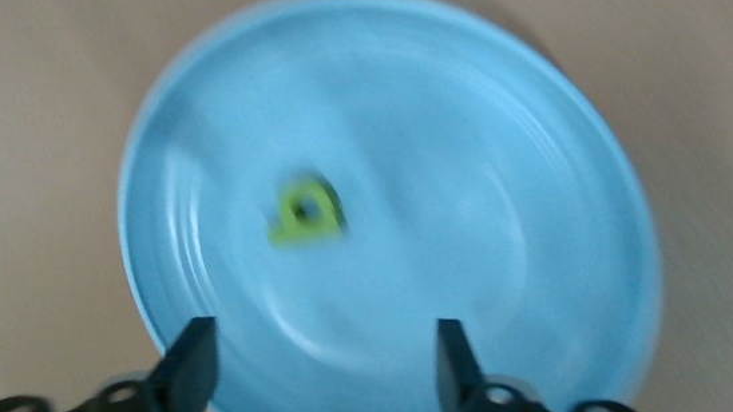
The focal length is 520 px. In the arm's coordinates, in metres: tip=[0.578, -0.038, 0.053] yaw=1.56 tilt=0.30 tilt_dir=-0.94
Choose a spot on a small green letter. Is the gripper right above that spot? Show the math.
Small green letter: at (306, 213)
Going straight down, the gripper lands at: (362, 282)
Error right in the image ≈ -0.021 m
Error up in the image ≈ 0.030 m
Image right, in the arm's axes = (cos(yaw), sin(yaw)) = (cos(1.56), sin(1.56)) = (0.011, 1.000)
Image up, in the arm's axes = (-sin(yaw), cos(yaw)) = (-1.000, 0.011)
Move = error right × image right + error up × image up = -0.021 × (0.011, 1.000) + 0.030 × (-1.000, 0.011) = (-0.030, -0.021) m
New position = tip + move = (0.578, -0.038) + (-0.030, -0.021) = (0.548, -0.059) m
Distance to move = √((-0.030)² + (-0.021)²) = 0.037 m
Lined up (within 0.02 m)? 0.037 ≥ 0.02, so no
